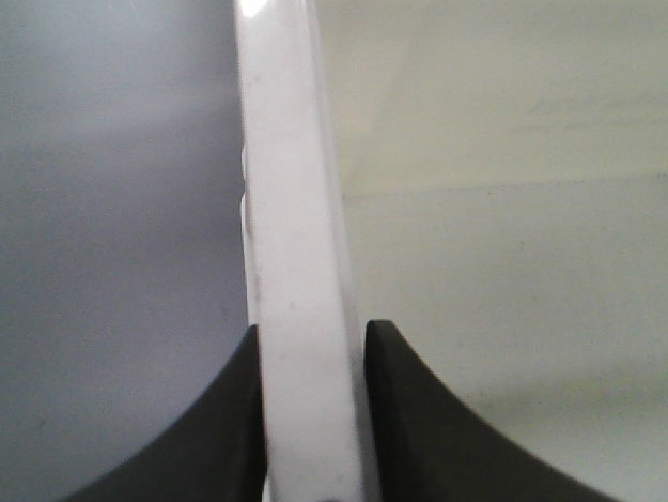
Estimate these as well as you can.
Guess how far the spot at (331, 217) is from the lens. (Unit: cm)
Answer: ~10cm
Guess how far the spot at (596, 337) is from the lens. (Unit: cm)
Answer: ~33cm
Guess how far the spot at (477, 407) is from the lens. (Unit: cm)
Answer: ~31cm
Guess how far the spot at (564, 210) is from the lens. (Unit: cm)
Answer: ~36cm
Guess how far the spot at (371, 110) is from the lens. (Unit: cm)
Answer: ~24cm
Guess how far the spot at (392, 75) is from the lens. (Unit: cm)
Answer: ~21cm
